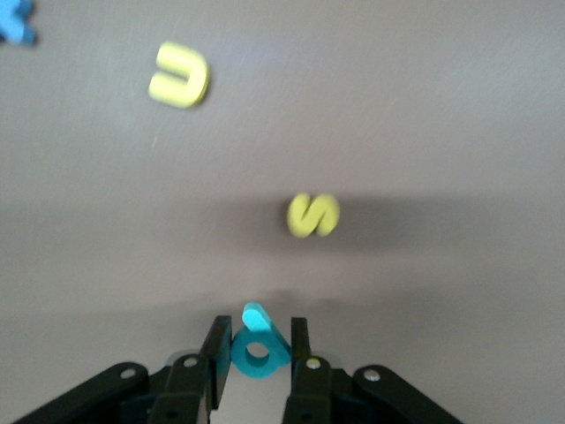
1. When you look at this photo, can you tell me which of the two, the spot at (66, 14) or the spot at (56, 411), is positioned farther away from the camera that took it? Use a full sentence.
Between the spot at (66, 14) and the spot at (56, 411), the more distant from the lens is the spot at (66, 14).
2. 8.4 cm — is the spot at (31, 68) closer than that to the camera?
no
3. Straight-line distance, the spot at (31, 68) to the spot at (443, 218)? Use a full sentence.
The vector from the spot at (31, 68) to the spot at (443, 218) has a length of 22.4 cm.
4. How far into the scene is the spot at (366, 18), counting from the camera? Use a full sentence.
The distance from the camera to the spot at (366, 18) comes out to 16.7 cm.
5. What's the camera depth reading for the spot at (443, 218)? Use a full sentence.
The camera depth at the spot at (443, 218) is 18.7 cm.
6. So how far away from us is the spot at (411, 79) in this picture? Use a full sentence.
The spot at (411, 79) lies at roughly 17.3 cm from the camera.
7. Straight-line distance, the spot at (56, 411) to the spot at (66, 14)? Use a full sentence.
Going straight from the spot at (56, 411) to the spot at (66, 14) covers 16.9 cm.
